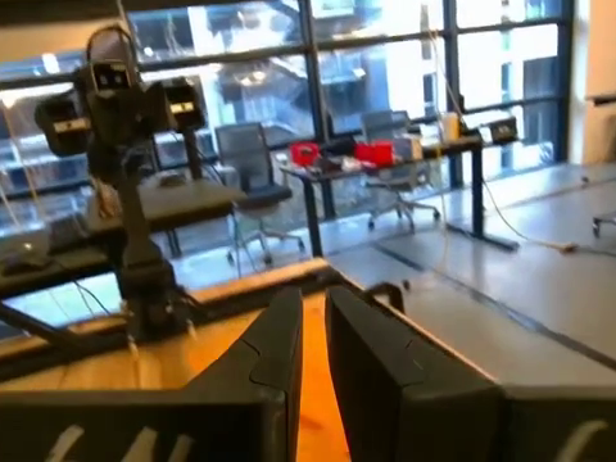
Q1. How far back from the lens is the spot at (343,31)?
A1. The camera is 381.5 centimetres from the spot at (343,31).

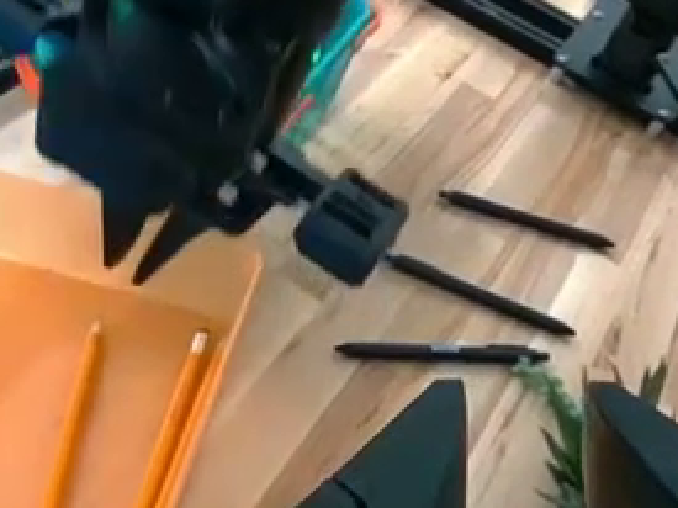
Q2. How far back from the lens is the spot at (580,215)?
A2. The camera is 63.2 centimetres from the spot at (580,215).

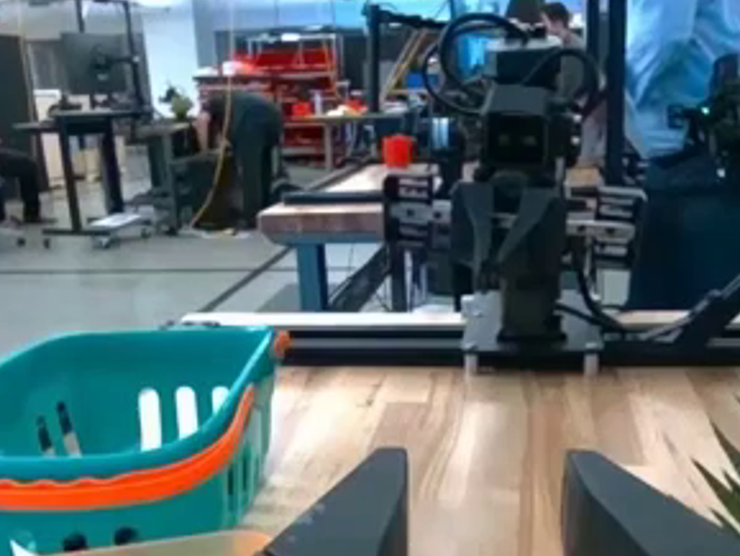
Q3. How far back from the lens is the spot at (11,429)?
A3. The camera is 50.8 centimetres from the spot at (11,429).

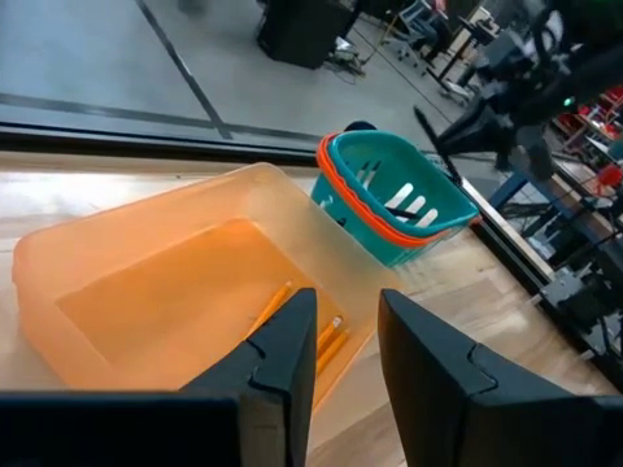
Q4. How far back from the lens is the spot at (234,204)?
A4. The camera is 42.2 centimetres from the spot at (234,204).

